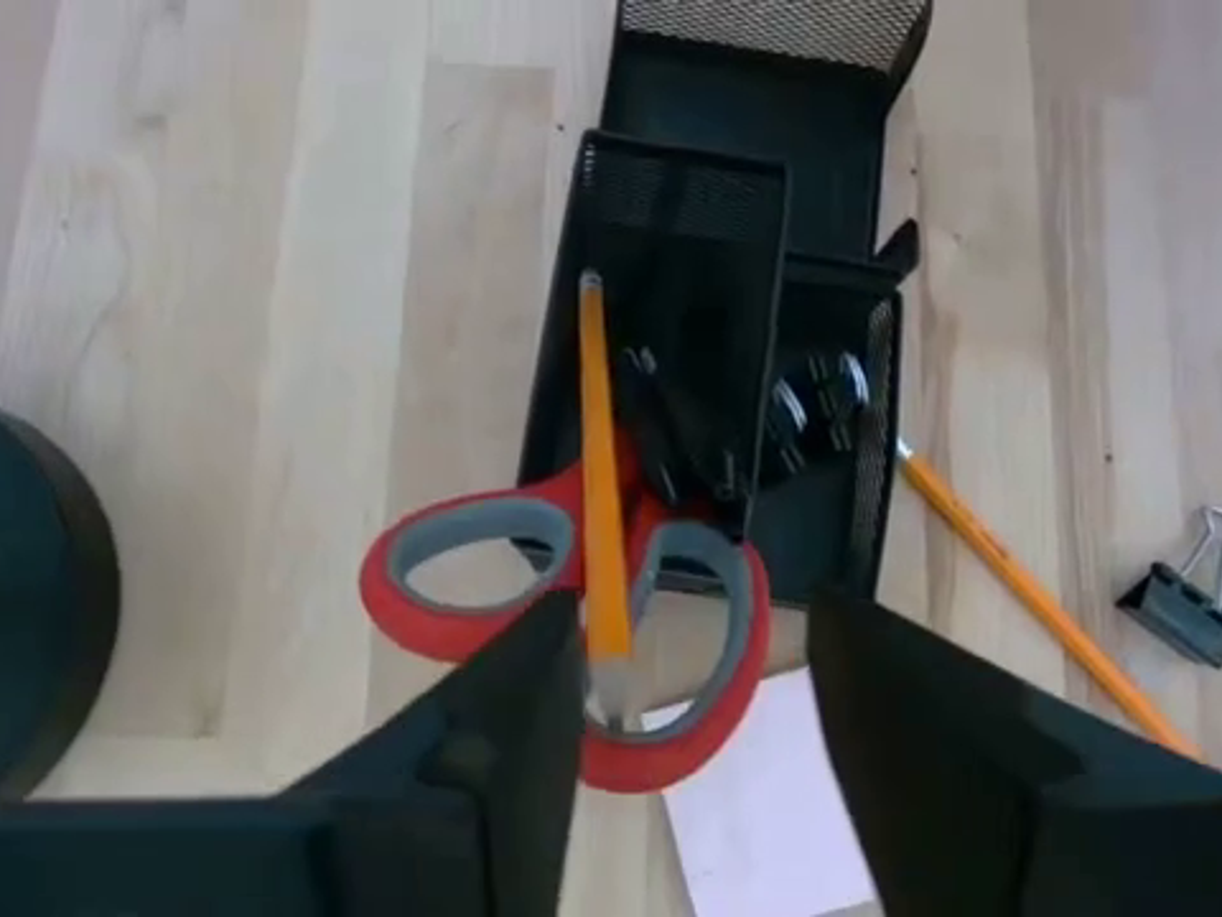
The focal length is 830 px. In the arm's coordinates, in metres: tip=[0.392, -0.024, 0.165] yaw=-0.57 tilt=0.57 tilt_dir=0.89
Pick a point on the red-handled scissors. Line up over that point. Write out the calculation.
Red-handled scissors: at (637, 762)
Where the gripper would land: (608, 636)
Offset right in the picture ≈ -0.005 m (measured in the arm's xy plane; from this camera angle, the point appears right of the landing spot)
Offset up in the picture ≈ -0.022 m
Picture right, in the arm's axes = (cos(yaw), sin(yaw)) = (cos(-0.57), sin(-0.57)) = (0.842, -0.540)
Picture up, in the arm's axes = (-sin(yaw), cos(yaw)) = (0.540, 0.842)
Move = offset right × picture right + offset up × picture up = -0.005 × (0.842, -0.540) + (-0.022) × (0.540, 0.842) = (-0.016, -0.016) m
Target = tip + move = (0.392, -0.024) + (-0.016, -0.016) = (0.376, -0.040) m
Length of the move = √((-0.016)² + (-0.016)²) = 0.023 m
Lined up already (within 0.02 m)? 0.023 ≥ 0.02, so no
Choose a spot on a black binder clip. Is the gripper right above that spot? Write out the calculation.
Black binder clip: at (1174, 610)
Where the gripper would land: (608, 636)
Offset right in the picture ≈ 0.188 m
Offset up in the picture ≈ 0.007 m
Picture right, in the arm's axes = (cos(yaw), sin(yaw)) = (cos(-0.57), sin(-0.57)) = (0.842, -0.540)
Picture up, in the arm's axes = (-sin(yaw), cos(yaw)) = (0.540, 0.842)
Move = offset right × picture right + offset up × picture up = 0.188 × (0.842, -0.540) + 0.007 × (0.540, 0.842) = (0.162, -0.096) m
Target = tip + move = (0.392, -0.024) + (0.162, -0.096) = (0.554, -0.120) m
Length of the move = √(0.162² + (-0.096)²) = 0.188 m
Lined up (within 0.02 m)? 0.188 ≥ 0.02, so no
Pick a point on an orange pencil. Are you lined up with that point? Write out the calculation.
Orange pencil: at (1060, 625)
Where the gripper would land: (608, 636)
Offset right in the picture ≈ 0.152 m
Offset up in the picture ≈ 0.002 m
Picture right, in the arm's axes = (cos(yaw), sin(yaw)) = (cos(-0.57), sin(-0.57)) = (0.842, -0.540)
Picture up, in the arm's axes = (-sin(yaw), cos(yaw)) = (0.540, 0.842)
Move = offset right × picture right + offset up × picture up = 0.152 × (0.842, -0.540) + 0.002 × (0.540, 0.842) = (0.129, -0.080) m
Target = tip + move = (0.392, -0.024) + (0.129, -0.080) = (0.521, -0.104) m
Length of the move = √(0.129² + (-0.080)²) = 0.152 m
Lined up (within 0.02 m)? 0.152 ≥ 0.02, so no
